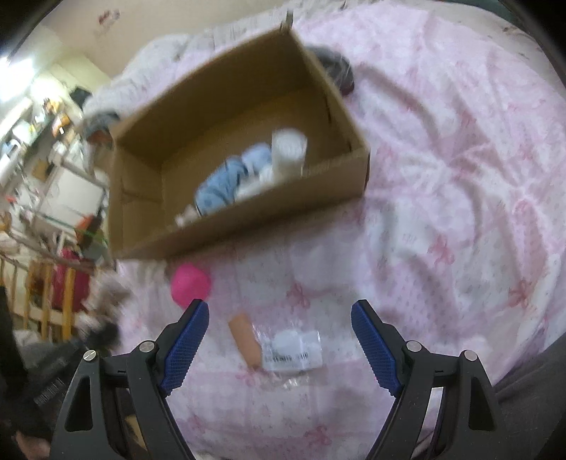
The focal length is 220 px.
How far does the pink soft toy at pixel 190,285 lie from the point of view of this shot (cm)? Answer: 19.9
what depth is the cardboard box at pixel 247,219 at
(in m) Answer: 0.187
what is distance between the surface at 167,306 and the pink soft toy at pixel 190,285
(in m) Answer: 0.080
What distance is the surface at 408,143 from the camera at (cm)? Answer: 19.4
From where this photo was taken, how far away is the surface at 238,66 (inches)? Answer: 7.3
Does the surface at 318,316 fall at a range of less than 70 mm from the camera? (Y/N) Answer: N
